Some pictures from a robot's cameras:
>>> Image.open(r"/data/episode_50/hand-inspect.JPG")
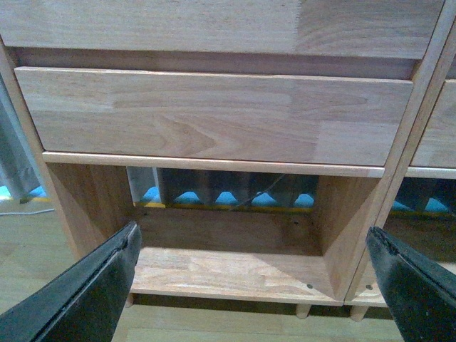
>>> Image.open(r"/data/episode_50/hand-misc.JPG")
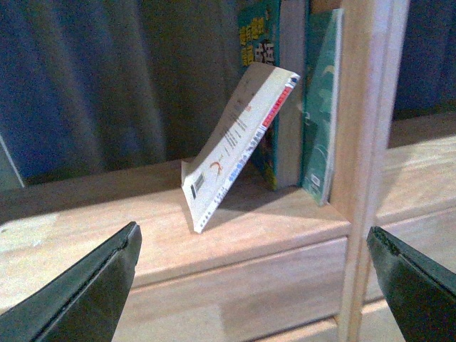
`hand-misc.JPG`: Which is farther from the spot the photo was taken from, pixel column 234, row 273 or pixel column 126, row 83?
pixel column 126, row 83
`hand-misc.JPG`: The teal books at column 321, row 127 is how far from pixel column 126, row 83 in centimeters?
39.0 cm
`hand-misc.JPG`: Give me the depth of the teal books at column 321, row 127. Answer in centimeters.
33.5 cm
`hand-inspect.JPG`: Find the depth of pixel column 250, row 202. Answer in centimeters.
94.2 cm
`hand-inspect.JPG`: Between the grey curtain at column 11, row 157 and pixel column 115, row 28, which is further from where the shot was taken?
the grey curtain at column 11, row 157
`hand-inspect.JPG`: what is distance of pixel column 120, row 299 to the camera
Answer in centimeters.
8.7 cm
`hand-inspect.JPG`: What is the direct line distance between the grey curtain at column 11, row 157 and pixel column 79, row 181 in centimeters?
61.9 cm
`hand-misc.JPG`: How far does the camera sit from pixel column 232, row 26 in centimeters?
50.7 cm
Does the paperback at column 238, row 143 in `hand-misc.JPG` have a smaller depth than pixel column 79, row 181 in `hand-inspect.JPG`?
yes
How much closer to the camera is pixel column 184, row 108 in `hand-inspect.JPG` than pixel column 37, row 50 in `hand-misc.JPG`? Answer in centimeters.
8.1 cm
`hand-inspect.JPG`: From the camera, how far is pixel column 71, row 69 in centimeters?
38.5 cm
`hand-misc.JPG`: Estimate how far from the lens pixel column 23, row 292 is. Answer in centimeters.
27.9 cm
